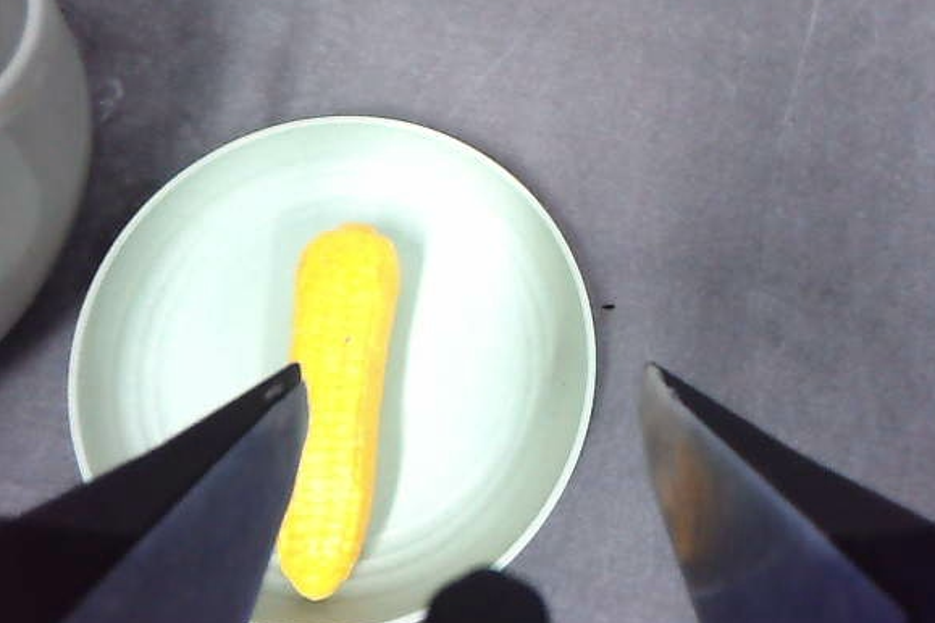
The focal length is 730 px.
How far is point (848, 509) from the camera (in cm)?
8.4
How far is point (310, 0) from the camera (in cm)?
36.3
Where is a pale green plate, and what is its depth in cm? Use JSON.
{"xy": [183, 323], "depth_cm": 30.2}
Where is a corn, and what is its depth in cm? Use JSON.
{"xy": [349, 275], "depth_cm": 27.4}
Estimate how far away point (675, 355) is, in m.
0.308
